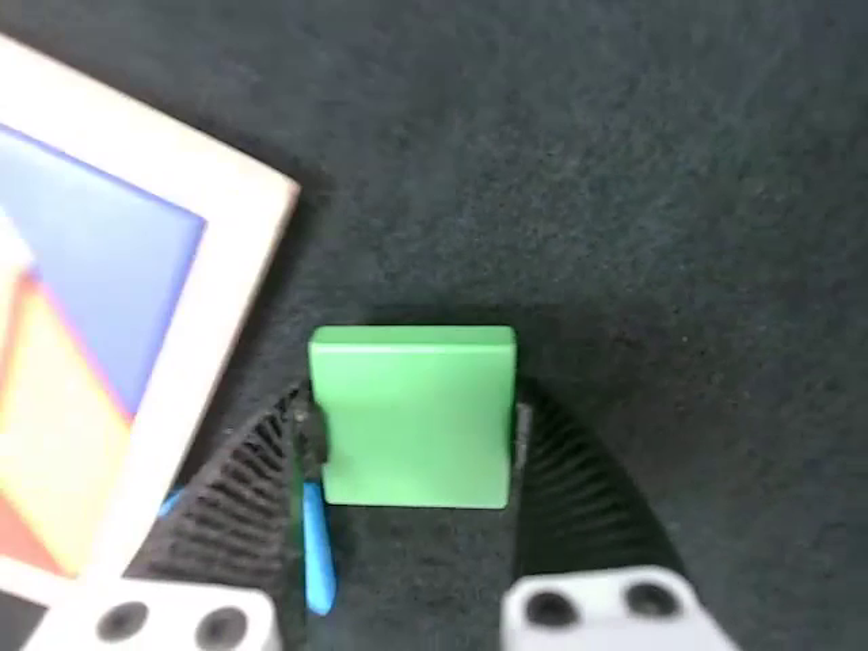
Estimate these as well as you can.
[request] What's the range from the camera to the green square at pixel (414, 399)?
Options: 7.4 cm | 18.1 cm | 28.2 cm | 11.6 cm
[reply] 11.6 cm
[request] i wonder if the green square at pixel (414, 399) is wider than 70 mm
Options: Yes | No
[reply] No
